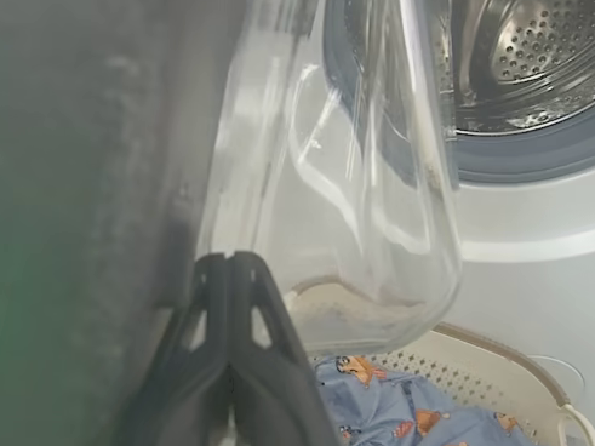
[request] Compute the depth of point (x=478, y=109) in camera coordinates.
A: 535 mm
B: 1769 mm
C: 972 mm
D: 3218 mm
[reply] A
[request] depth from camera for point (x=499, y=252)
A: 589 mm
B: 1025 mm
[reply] A
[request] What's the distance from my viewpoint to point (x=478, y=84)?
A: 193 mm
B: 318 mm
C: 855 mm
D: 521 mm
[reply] D
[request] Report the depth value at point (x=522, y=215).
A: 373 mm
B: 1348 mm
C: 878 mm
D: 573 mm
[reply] D
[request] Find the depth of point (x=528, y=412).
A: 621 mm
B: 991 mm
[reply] A
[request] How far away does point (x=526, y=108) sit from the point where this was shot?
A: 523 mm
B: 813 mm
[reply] A
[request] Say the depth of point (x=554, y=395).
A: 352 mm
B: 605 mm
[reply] B
